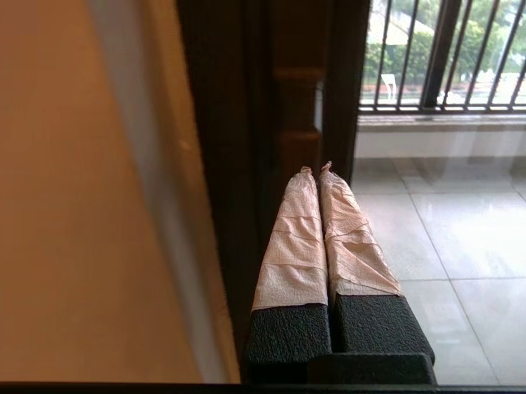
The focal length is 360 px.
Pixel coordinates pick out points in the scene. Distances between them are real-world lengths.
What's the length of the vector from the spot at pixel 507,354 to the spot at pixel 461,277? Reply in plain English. Straight-line distance, the spot at pixel 507,354 to the spot at pixel 461,277: 33.7 cm.
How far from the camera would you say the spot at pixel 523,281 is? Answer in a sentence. The range from the camera to the spot at pixel 523,281 is 139.2 cm.
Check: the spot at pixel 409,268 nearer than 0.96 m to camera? no
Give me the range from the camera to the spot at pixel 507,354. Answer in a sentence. The spot at pixel 507,354 lies at roughly 116.7 cm from the camera.
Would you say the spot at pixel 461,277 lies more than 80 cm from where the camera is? yes
